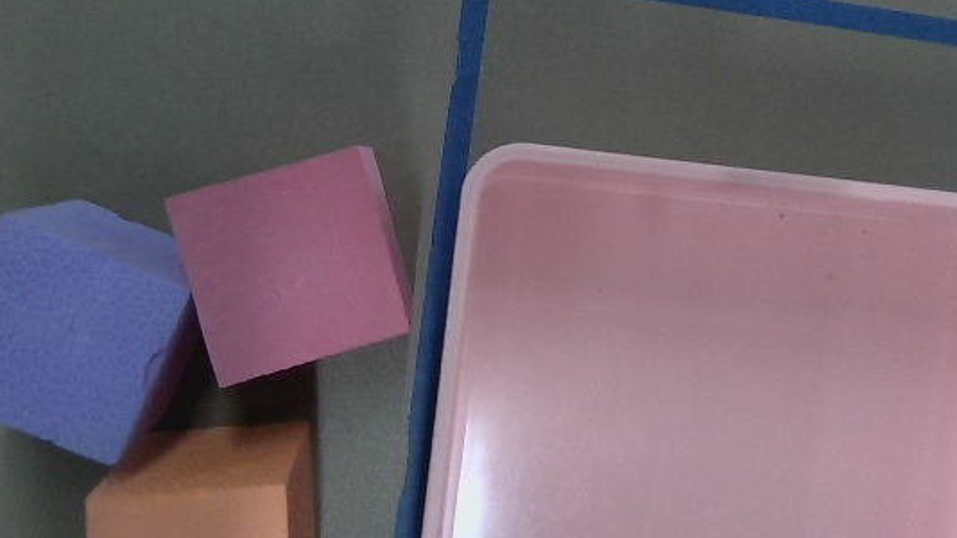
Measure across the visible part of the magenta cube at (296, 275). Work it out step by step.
Physical size ≈ 5.9 cm
Endpoints: (267, 171), (319, 358)
Size in pixels = √((319 - 267)² + (358 - 171)²) = 194 px
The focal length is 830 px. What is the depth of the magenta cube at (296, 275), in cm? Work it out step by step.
Distance = focal length × physical size / size in pixels = 830 × 5.9 / 194 = 25.2 cm
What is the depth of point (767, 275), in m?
0.32
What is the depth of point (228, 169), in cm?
30.3
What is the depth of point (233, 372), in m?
0.25
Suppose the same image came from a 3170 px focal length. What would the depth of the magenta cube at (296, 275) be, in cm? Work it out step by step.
Distance = focal length × physical size / size in pixels = 3170 × 5.9 / 194 = 96.4 cm
